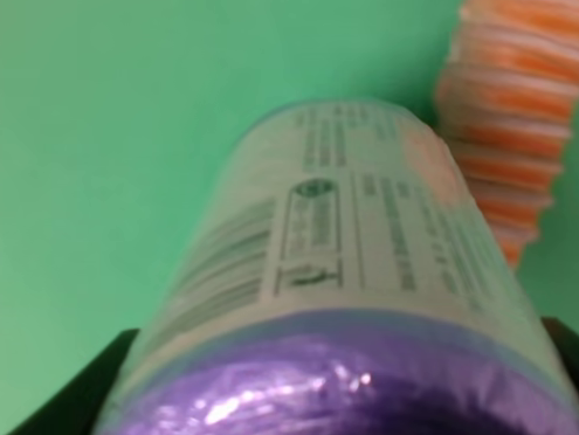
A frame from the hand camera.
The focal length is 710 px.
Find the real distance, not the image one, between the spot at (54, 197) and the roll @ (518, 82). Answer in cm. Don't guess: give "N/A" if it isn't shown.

21.2

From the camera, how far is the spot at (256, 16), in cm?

32.1

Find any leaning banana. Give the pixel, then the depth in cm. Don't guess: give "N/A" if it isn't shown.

N/A

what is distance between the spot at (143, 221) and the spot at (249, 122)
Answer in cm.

6.7

